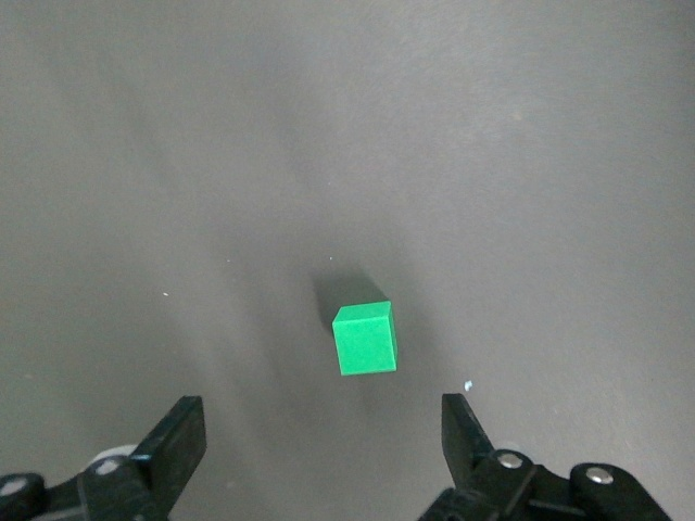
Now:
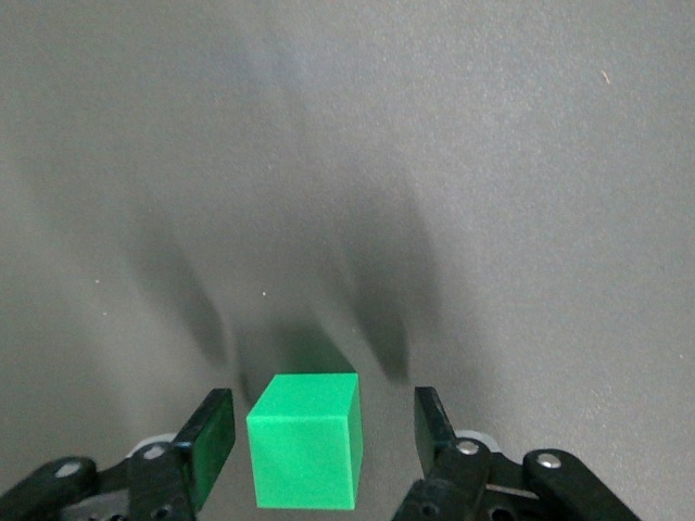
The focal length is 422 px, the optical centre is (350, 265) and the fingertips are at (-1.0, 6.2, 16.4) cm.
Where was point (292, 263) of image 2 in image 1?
[346, 238]
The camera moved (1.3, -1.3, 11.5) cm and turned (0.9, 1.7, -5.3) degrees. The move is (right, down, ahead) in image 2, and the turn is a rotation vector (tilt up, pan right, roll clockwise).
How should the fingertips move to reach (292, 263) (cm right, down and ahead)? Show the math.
Match in image 1: (346, 238)
Lens distortion: small
Corrected for the turn = (346, 238) rotated by (-0.9, -1.7, 5.3) degrees = (336, 244)
Shift in x = 336 − 292 = 44 px
Pixels from centre = 336 − 350 = -14 px
Depth = (focal length × move right − pixels from centre × move ahead) ÷ shift = (422 × 1.3 − (-14) × 11.5) ÷ 44 = (548.6 − (-161)) ÷ 44 = 709.6 ÷ 44 = 16.1 cm
Right of the camera = (x − centre x) × depth ÷ focal length = (292 − 350) × 16.1 ÷ 422 = -2.2 cm
Down from the camera = (y − centre y) × depth ÷ focal length = (263 − 265) × 16.1 ÷ 422 = -0.1 cm
From the fingertips = (right, down, depth) − fingertips = (-2.2, -0.1, 16.1) − (-1.0, 6.2, 16.4) = (-1.2, -6.3, -0.3) cm
Would closing now pinch that exact spot? no
